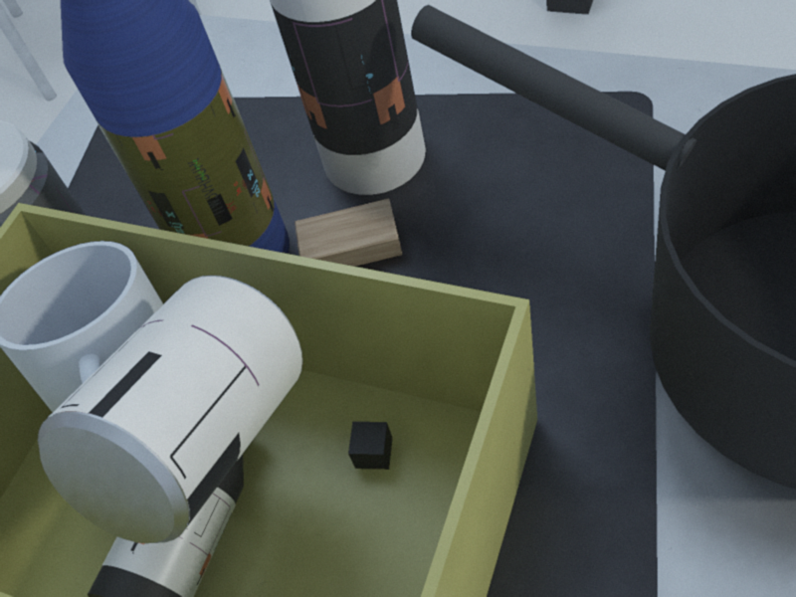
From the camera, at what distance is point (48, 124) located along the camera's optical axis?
6.593 ft

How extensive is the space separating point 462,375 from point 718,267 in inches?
7.21

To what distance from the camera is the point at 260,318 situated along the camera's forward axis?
0.42 m

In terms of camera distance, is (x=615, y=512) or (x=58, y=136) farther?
(x=58, y=136)

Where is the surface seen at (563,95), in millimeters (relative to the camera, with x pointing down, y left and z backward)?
(-111, -90, -488)

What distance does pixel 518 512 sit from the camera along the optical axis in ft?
1.59

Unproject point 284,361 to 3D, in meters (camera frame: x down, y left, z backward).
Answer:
(0.030, 0.054, -0.423)

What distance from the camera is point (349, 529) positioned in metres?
0.49

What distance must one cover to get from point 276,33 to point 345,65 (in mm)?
249

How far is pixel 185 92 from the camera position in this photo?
47.4 cm

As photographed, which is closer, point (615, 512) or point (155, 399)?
point (155, 399)

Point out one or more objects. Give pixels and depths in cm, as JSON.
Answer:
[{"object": "block", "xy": [350, 235], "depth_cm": 59.5}, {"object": "cube", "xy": [370, 445], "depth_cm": 49.8}]

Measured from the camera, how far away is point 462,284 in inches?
22.86

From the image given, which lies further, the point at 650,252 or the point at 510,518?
the point at 650,252

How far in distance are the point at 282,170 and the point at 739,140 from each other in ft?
1.06

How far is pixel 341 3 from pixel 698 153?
0.711 feet

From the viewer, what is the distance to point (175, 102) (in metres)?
0.47

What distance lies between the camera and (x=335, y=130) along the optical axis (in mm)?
592
